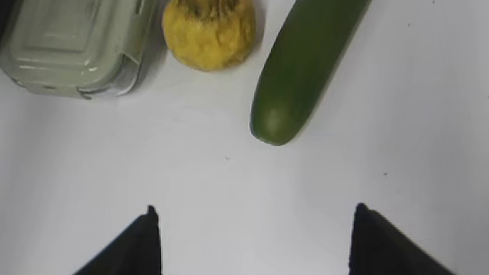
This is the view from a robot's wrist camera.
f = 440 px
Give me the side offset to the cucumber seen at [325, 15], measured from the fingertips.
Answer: 0.054 m to the right
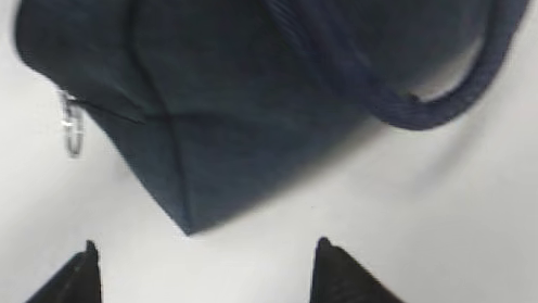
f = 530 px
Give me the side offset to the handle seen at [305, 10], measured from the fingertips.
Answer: 0.031 m to the right
